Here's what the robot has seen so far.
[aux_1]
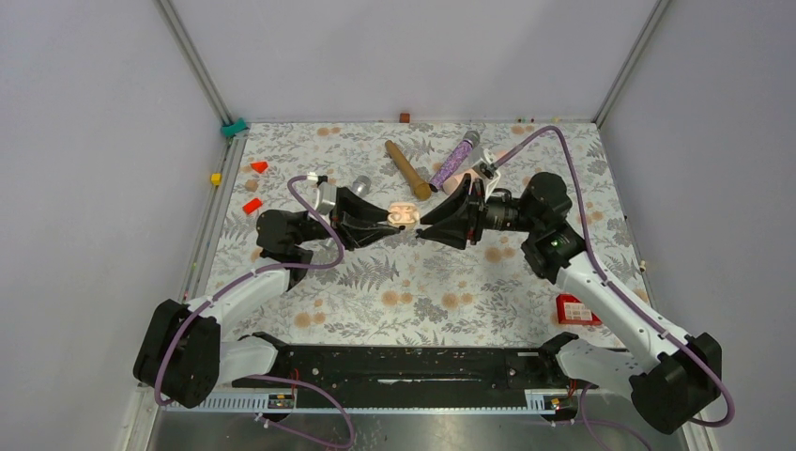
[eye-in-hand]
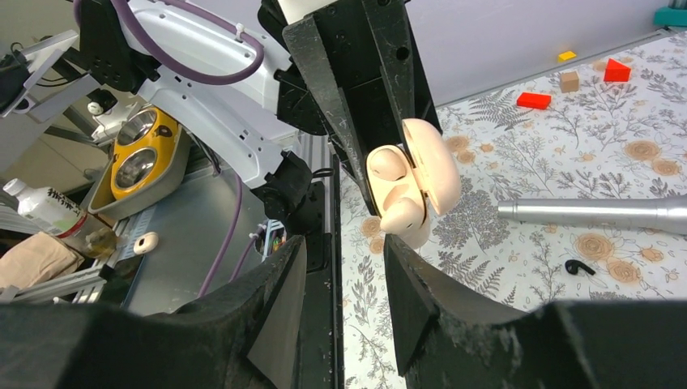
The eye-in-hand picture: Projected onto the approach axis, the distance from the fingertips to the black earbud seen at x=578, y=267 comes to 12 centimeters.
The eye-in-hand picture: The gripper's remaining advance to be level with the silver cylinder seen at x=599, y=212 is 18 centimeters.
